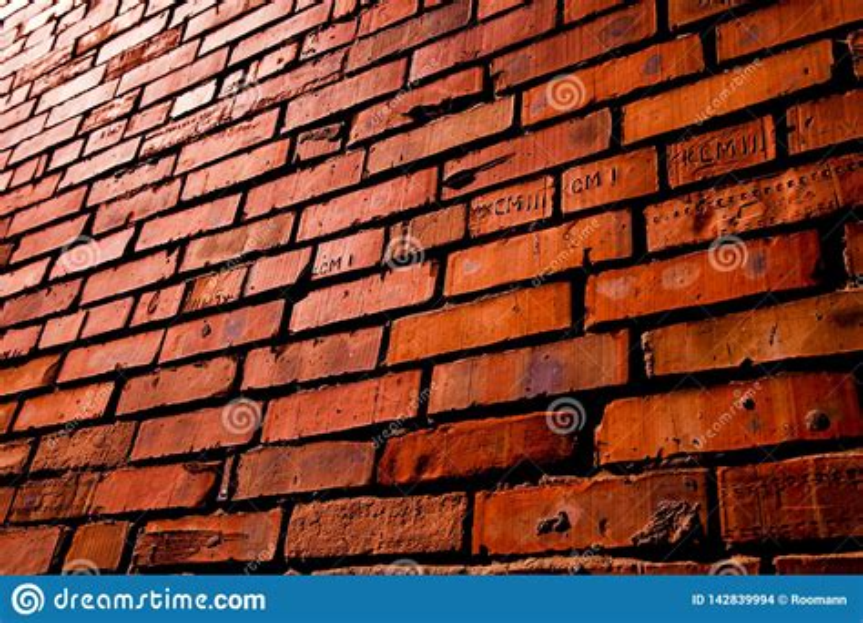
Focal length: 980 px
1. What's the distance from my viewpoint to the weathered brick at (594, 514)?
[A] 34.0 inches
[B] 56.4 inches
A
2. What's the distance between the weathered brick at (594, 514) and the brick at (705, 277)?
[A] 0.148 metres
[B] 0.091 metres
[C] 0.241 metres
C
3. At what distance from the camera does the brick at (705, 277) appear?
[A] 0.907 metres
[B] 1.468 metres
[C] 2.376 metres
A
